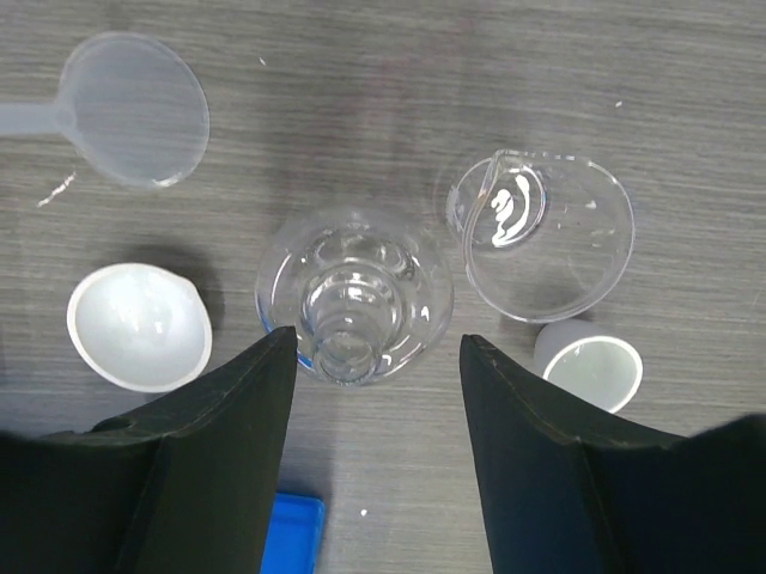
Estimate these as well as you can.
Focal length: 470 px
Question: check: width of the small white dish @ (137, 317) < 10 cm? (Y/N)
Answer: Y

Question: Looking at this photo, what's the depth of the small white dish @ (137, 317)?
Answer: 219 mm

